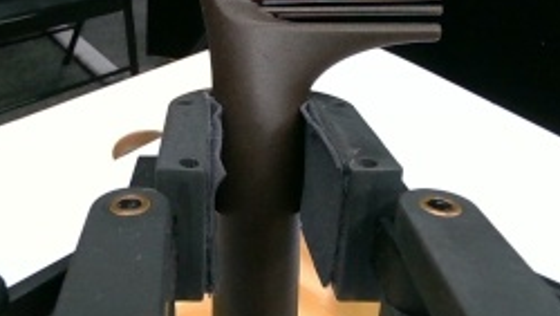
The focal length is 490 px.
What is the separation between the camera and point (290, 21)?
0.102 metres

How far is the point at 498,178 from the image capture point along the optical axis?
1.165 ft

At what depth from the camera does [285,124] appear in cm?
10.2

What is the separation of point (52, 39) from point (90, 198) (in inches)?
59.50

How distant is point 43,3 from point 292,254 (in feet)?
3.220

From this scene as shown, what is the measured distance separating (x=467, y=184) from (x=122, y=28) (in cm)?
161.1

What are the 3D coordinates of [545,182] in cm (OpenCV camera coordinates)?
(18.3, 1.6, 36.1)

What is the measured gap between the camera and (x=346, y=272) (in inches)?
3.42

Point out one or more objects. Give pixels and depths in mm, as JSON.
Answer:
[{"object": "brown comb", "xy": [276, 66], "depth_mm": 98}]

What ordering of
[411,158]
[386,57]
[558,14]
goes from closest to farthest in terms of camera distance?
[411,158] < [386,57] < [558,14]

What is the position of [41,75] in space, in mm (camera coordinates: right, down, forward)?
(-737, -255, 1417)

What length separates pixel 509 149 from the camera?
38.5 centimetres

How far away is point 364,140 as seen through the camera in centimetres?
9.1

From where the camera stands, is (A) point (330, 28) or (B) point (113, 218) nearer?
(B) point (113, 218)

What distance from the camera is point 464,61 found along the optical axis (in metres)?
1.044

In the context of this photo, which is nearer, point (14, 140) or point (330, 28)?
point (330, 28)

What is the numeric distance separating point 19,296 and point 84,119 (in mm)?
310

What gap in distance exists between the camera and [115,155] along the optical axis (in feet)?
1.079
